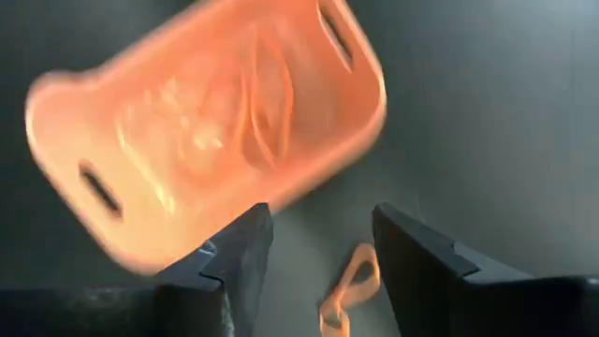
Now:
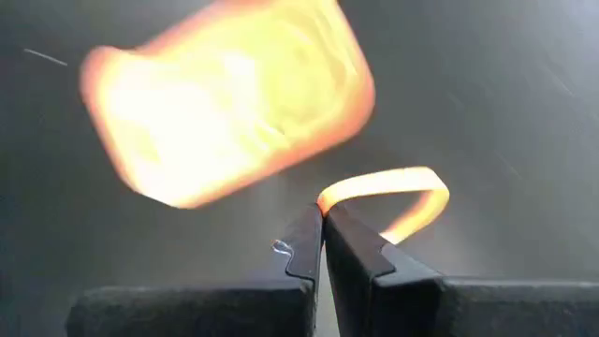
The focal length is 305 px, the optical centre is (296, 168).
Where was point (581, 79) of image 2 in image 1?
[547, 65]
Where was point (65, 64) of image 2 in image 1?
out of view
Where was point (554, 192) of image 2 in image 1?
[530, 175]
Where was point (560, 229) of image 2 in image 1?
[536, 208]
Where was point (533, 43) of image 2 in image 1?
[507, 31]
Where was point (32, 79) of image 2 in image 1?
out of view
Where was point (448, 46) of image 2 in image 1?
[431, 36]
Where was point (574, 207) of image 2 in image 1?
[546, 186]
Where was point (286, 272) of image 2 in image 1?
on the gripper
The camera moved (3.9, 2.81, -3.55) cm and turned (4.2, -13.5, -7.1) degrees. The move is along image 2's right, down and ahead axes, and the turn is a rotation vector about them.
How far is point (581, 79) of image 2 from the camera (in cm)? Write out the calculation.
Same point in image 1: (547, 65)
Lens distortion: small
With the camera's turn undone = (547, 65) rotated by (-4.2, 13.5, 7.1) degrees = (706, 109)
Shift in x = 706 - 581 = 125 px
Pixels from centre = 706 - 296 = 410 px
Depth = (focal length * move right - pixels from centre * move ahead) / shift = (305 * 3.9 - 410 * (-3.55)) / 125 = (1189.5 - (-1455.5)) / 125 = 2645 / 125 = 21.2 cm
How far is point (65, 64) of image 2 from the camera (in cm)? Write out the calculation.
Same point in image 1: out of view, so can't triangulate
Depth by eye ≈ 27.0 cm
